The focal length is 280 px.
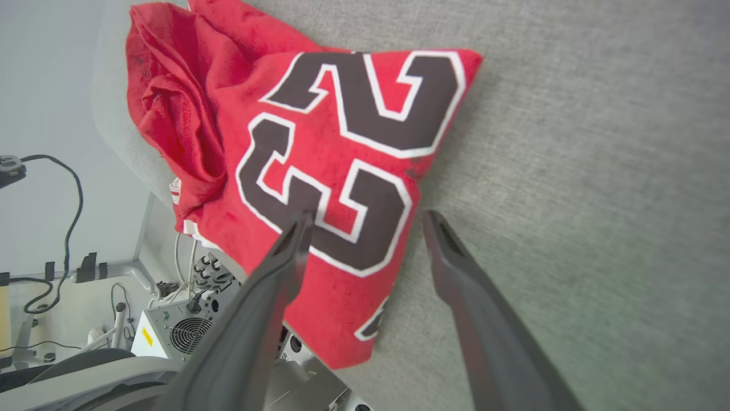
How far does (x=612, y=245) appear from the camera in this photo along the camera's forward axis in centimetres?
9.1

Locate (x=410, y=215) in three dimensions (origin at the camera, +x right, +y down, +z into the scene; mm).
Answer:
(18, 5, 107)

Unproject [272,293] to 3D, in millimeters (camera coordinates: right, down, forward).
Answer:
(-24, 24, 74)

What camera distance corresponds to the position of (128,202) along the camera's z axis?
913mm

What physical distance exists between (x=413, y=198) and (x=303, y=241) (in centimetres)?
4.2

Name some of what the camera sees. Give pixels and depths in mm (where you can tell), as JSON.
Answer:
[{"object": "black cable", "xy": [81, 196]}, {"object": "round fan grille", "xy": [191, 335], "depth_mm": 733}, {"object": "yellow label", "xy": [147, 337], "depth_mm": 721}, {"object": "pale equipment box", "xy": [165, 319], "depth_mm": 732}]

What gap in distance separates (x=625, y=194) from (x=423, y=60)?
0.081 meters

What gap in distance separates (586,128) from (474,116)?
3.8cm

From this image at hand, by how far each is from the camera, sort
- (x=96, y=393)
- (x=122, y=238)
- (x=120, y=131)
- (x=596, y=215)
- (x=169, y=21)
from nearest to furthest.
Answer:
(x=596, y=215)
(x=169, y=21)
(x=96, y=393)
(x=120, y=131)
(x=122, y=238)

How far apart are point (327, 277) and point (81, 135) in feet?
3.251

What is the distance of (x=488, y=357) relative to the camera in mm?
61

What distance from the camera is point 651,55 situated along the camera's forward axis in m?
0.083

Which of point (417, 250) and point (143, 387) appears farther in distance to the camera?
point (143, 387)

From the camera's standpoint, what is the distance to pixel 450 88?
0.095m

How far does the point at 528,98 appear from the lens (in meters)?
0.102

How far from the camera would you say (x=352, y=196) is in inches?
4.05

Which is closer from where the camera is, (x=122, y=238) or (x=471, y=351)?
(x=471, y=351)

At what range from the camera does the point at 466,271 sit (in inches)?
3.10
